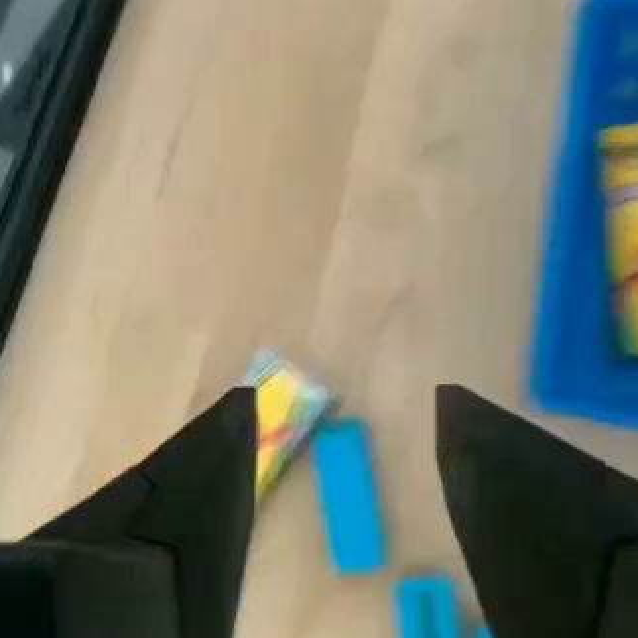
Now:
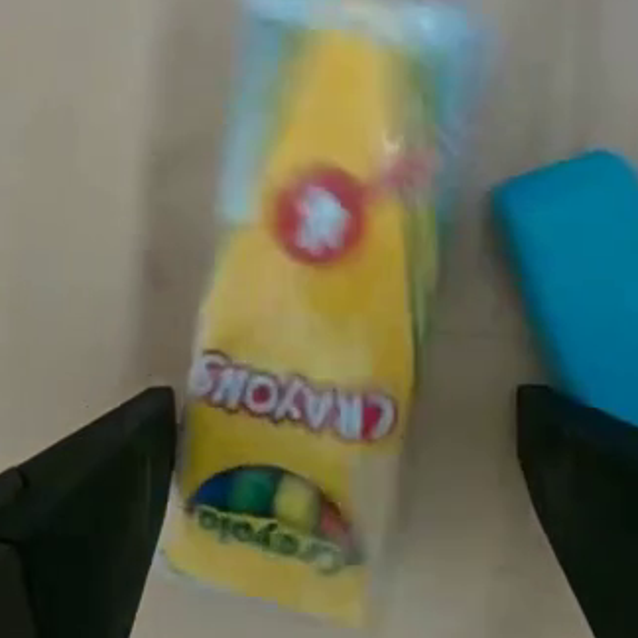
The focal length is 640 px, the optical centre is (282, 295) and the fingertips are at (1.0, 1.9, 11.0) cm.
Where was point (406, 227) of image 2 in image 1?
[272, 453]
